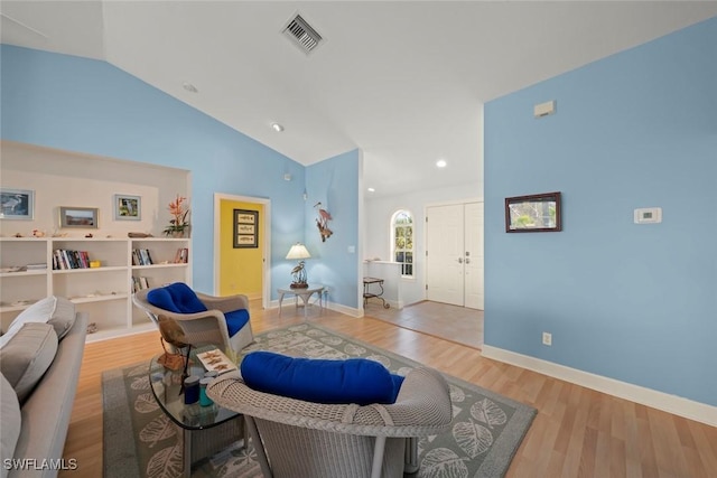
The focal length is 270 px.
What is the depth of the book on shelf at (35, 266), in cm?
297.7
